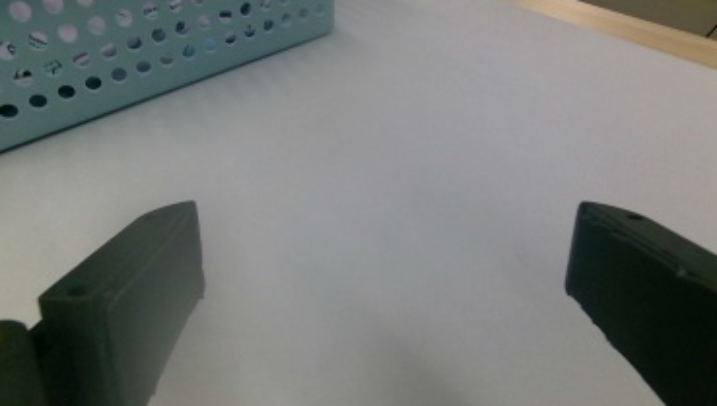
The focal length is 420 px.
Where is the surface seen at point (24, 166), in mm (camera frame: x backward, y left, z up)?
(-230, 188, 21)

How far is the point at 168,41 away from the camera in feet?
0.834

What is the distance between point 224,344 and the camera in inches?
6.25

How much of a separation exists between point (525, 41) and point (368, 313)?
0.254 metres

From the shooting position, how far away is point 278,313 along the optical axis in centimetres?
16.7

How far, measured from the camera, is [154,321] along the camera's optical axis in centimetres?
7.4

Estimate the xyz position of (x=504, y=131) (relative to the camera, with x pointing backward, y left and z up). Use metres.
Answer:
(-0.243, -0.083, 0.041)

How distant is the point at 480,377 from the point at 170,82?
0.249 meters

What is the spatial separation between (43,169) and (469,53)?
282mm

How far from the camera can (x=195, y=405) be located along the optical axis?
14.4cm

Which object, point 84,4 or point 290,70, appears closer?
point 84,4

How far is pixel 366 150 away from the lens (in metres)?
0.234

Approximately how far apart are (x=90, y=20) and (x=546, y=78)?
277 mm

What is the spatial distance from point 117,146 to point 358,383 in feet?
0.634

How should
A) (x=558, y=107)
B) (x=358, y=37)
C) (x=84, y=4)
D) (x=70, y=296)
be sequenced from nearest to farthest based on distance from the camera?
(x=70, y=296) → (x=84, y=4) → (x=558, y=107) → (x=358, y=37)

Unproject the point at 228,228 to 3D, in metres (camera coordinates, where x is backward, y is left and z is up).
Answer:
(-0.198, 0.061, -0.012)

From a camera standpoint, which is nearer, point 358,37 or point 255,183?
point 255,183

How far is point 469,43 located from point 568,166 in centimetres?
14.1

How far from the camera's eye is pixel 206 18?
263 millimetres

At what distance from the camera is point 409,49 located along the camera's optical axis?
31.3cm

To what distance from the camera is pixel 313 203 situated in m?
0.208

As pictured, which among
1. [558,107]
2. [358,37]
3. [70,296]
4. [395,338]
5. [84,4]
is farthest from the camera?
[358,37]

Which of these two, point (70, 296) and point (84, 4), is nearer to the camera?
point (70, 296)
